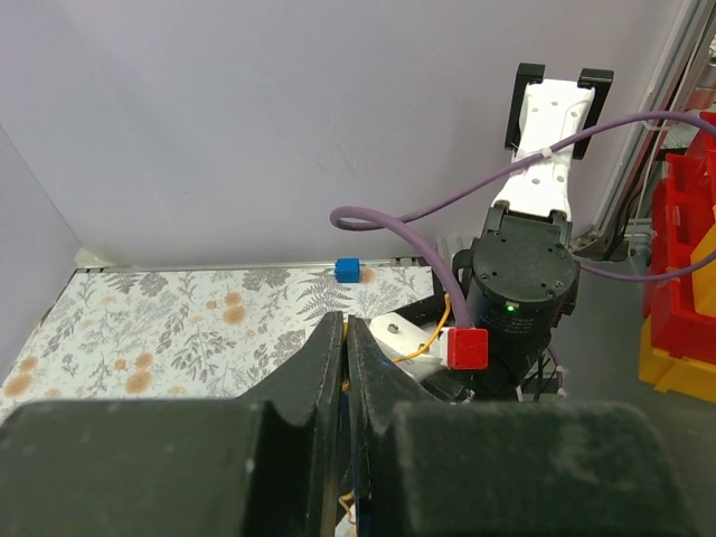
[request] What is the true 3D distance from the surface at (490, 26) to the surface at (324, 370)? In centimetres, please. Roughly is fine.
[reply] 60cm
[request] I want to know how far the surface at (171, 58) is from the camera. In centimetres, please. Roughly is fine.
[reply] 61cm
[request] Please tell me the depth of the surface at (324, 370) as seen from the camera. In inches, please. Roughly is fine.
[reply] 4in
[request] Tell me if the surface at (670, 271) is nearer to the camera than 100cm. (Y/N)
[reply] Y
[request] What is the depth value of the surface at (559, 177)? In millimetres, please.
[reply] 377mm
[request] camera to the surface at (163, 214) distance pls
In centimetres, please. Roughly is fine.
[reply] 81cm
